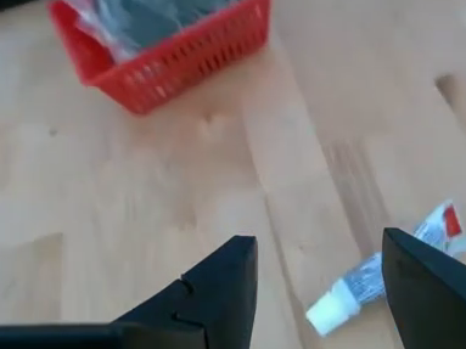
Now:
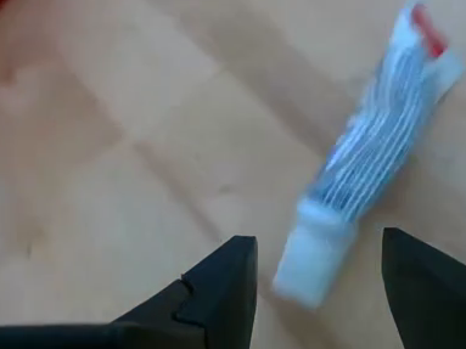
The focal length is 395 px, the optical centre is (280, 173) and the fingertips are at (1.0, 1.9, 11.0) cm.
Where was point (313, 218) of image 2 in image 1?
[342, 291]
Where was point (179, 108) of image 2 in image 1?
[296, 185]
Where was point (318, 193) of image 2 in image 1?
[349, 280]
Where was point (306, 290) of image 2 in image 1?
[321, 327]
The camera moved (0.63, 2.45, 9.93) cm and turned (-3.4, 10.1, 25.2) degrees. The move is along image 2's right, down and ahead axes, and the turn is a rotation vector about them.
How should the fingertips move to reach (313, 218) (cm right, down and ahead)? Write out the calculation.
Match in image 1: (342, 291)
Lens distortion: small, but the shift is too small to rely on once the turn is undone
Depth ≈ 11.6 cm
Right of the camera = (x − centre x) × depth ÷ focal length = (313 − 280) × 11.6 ÷ 395 = 1.0 cm
Down from the camera = (y − centre y) × depth ÷ focal length = (218 − 173) × 11.6 ÷ 395 = 1.3 cm
From the fingertips = (right, down, depth) − fingertips = (1.0, 1.3, 11.6) − (1.0, 1.9, 11.0) = (0.0, -0.6, 0.6) cm
Is that point where the fingertips would close? maybe
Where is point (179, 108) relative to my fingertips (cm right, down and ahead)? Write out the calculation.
Match in image 1: (296, 185)
Lens distortion: small
With the camera's turn undone = (296, 185) rotated by (3.4, -10.1, -25.2) degrees = (227, 169)
Shift in y = 169 − 108 = 61 px
Pixels from centre = 169 − 173 = -4 px
Depth = (focal length × move down − pixels from centre × move ahead) ÷ shift = (395 × 2.45 − (-4) × 9.93) ÷ 61 = (967.75 − (-39.72)) ÷ 61 = 1007.47 ÷ 61 = 16.5 cm
Right of the camera = (x − centre x) × depth ÷ focal length = (179 − 280) × 16.5 ÷ 395 = -4.2 cm
Down from the camera = (y − centre y) × depth ÷ focal length = (108 − 173) × 16.5 ÷ 395 = -2.7 cm
From the fingertips = (right, down, depth) − fingertips = (-4.2, -2.7, 16.5) − (1.0, 1.9, 11.0) = (-5.2, -4.6, 5.5) cm
Is that point where the fingertips would close? no
